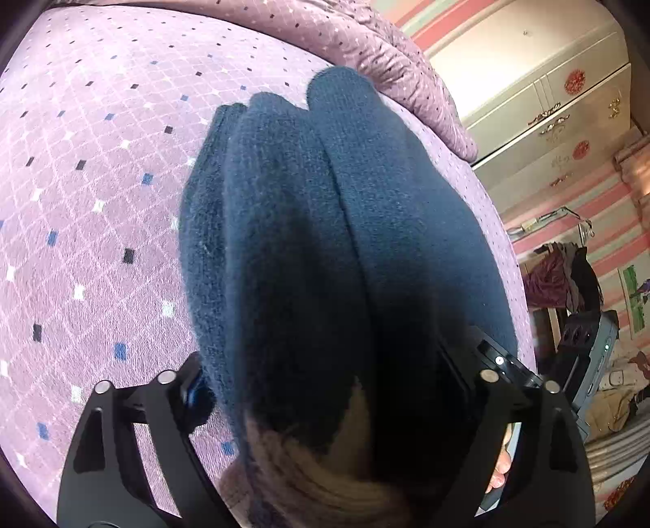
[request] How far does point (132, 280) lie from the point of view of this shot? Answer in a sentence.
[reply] Point (132, 280) sits 8.7 cm from the camera.
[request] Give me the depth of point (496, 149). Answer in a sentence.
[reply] The z-distance from the camera to point (496, 149) is 112.4 cm.
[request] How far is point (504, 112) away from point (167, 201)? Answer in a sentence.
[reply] The vector from point (504, 112) to point (167, 201) has a length of 145.5 cm.
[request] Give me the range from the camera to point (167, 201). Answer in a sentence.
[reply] From the lens, point (167, 201) is about 11.6 cm away.
